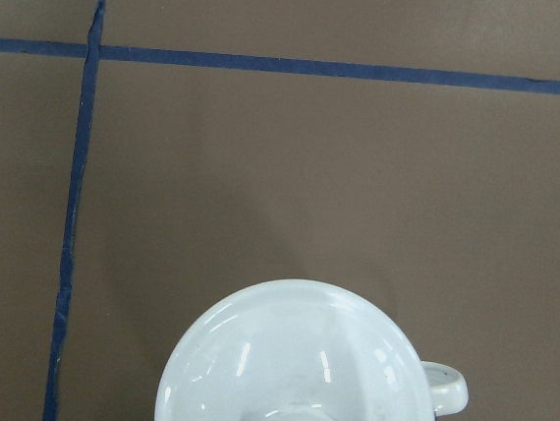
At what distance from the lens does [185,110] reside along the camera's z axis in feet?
1.007

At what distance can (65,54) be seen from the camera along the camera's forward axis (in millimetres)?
308

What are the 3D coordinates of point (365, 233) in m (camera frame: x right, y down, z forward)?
(0.057, 0.015, 0.304)

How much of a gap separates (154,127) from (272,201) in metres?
0.094

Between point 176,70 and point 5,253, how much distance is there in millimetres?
168

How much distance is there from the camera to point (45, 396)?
0.967ft

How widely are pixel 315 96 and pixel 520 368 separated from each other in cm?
22.2

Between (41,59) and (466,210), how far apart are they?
1.000 ft

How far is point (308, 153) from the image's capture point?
1.005 ft

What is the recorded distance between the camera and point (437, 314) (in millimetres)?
302

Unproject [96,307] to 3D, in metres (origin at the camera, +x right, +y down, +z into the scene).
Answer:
(-0.121, 0.064, 0.299)

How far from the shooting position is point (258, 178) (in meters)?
0.305

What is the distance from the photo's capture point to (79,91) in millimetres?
307

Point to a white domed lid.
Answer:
[286, 351]

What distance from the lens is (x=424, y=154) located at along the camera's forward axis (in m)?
0.307
